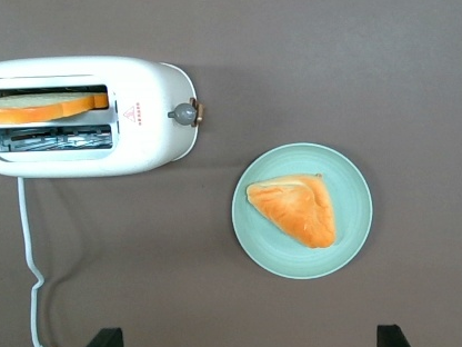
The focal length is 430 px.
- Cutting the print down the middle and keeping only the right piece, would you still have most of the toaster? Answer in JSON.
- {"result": "no"}
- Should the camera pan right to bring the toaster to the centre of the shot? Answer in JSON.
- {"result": "no"}
